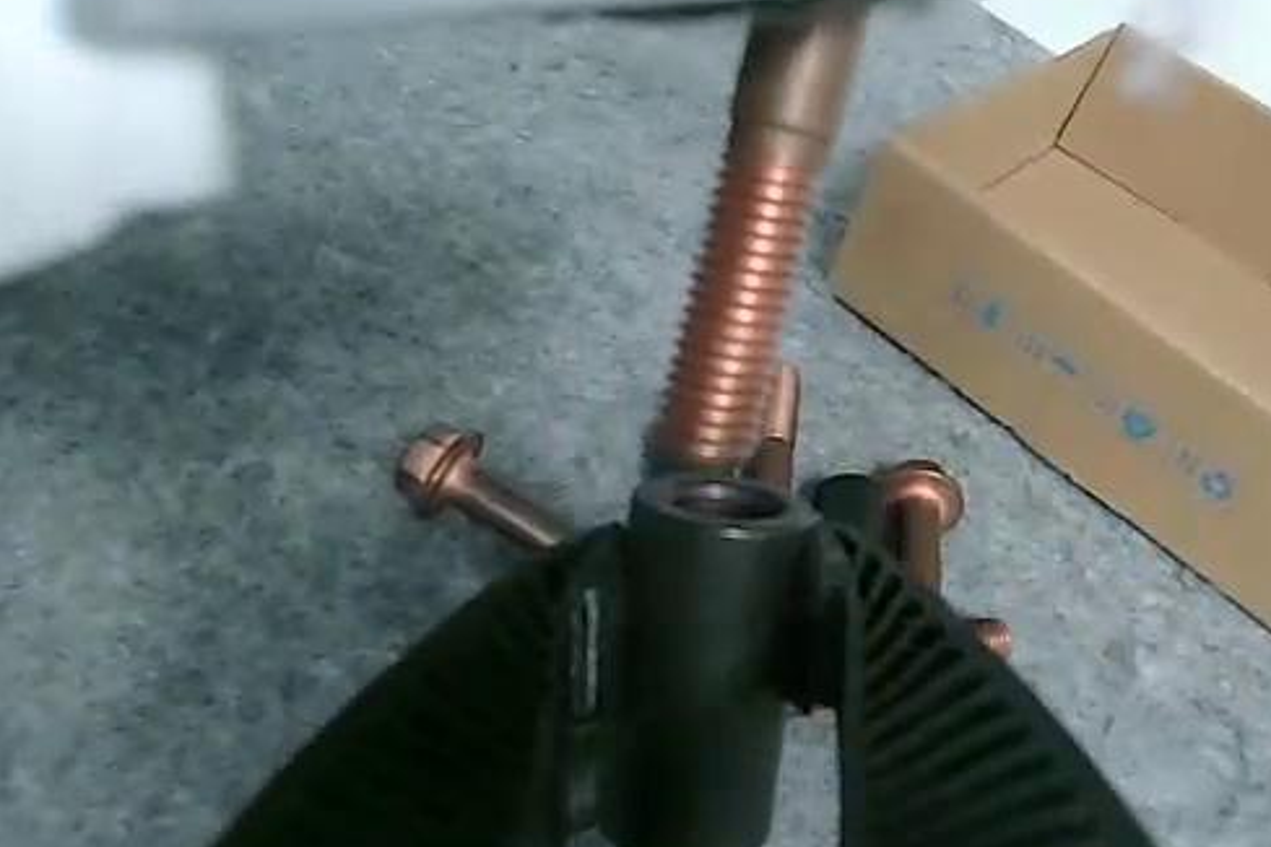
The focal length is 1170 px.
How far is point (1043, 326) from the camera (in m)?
0.281
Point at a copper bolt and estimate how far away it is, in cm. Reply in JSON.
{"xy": [443, 474], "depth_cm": 23.1}
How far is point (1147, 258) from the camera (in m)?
0.384
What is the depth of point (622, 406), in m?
0.273
